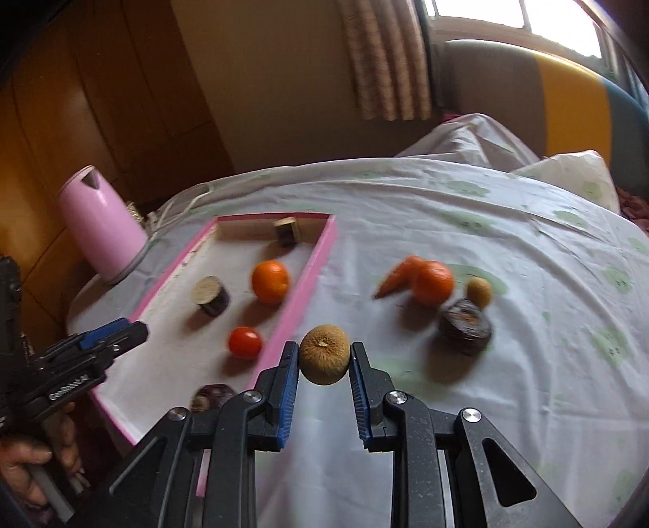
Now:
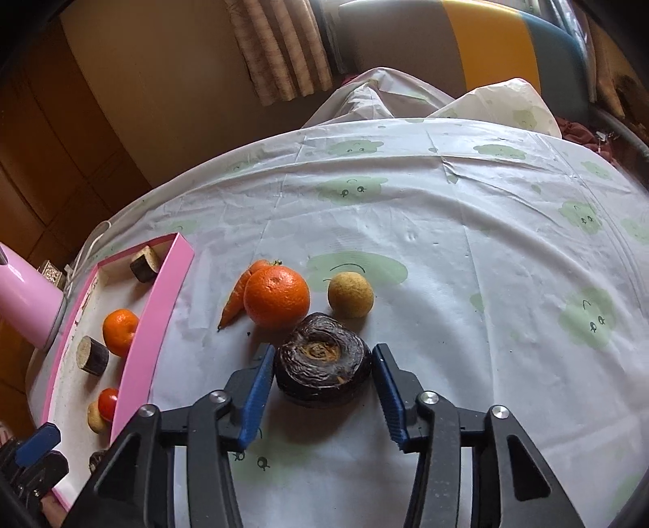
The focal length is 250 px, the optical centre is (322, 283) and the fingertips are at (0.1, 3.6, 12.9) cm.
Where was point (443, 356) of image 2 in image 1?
[525, 342]
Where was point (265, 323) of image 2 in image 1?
[426, 299]
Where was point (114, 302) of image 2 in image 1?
[235, 256]
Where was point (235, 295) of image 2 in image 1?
[393, 276]
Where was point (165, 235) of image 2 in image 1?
[315, 213]
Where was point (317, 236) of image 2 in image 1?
[447, 250]
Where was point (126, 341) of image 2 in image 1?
[280, 289]
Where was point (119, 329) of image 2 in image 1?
[275, 277]
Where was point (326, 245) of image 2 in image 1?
[454, 258]
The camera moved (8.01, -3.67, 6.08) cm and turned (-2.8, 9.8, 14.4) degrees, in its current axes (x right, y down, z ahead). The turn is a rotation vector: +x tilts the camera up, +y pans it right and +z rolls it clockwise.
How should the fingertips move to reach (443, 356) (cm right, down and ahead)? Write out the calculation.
In image 1: (525, 342)
Lens distortion: large, but it mostly cancels out here
Corrected for the turn = (525, 342) rotated by (2.8, -9.8, -14.4) degrees = (467, 282)
Parallax in y = 282 - 356 = -74 px
Pixels from centre = 282 - 283 = -1 px
Depth = (focal length * move down - pixels from centre * move ahead) / parallax = (250 * (-3.67) - (-1) * 6.08) / (-74) = (-917.5 - (-6.08)) / (-74) = -911.42 / (-74) = 12.3 cm
Right of the camera ≈ 6.7 cm
Down from the camera ≈ 4.1 cm
Offset = (right, down, depth) - fingertips = (6.7, 4.1, 12.3) - (0.1, 3.6, 12.9) = (6.6, 0.5, -0.6) cm
Between the fingers? no
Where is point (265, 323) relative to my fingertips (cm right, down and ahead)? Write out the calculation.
In image 1: (426, 299)
Lens distortion: too large to triangulate
Estimated depth ≈ 13.7 cm
Right of the camera = (x - centre x) * depth / focal length = (265 - 322) * 13.7 / 250 = -3.1 cm
Down from the camera = (y - centre y) * depth / focal length = (323 - 283) * 13.7 / 250 = 2.2 cm
Offset = (right, down, depth) - fingertips = (-3.1, 2.2, 13.7) - (0.1, 3.6, 12.9) = (-3.2, -1.4, 0.8) cm
Between the fingers? maybe
